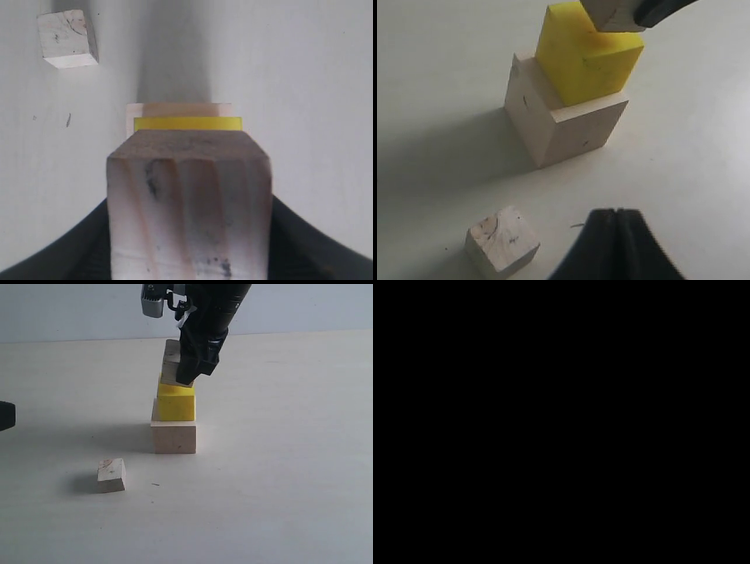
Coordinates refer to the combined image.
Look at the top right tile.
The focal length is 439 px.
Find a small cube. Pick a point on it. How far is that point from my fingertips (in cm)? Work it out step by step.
Where the fingertips would meet: pixel (621, 242), depth ≈ 12.0 cm
Small cube: pixel (501, 243), depth ≈ 32.8 cm
Ahead = object depth - fingertip depth = 32.8 - 12.0 = 20.8 cm
Right of the fingertips ≈ -8.6 cm
Down from the fingertips ≈ 5.6 cm
Straight-line distance = √(ahead² + right² + down²) = √(20.8² + (-8.6)² + 5.6²) = 23.2 cm
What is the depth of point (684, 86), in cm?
55.4
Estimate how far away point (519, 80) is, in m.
0.392
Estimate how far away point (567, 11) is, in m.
0.345
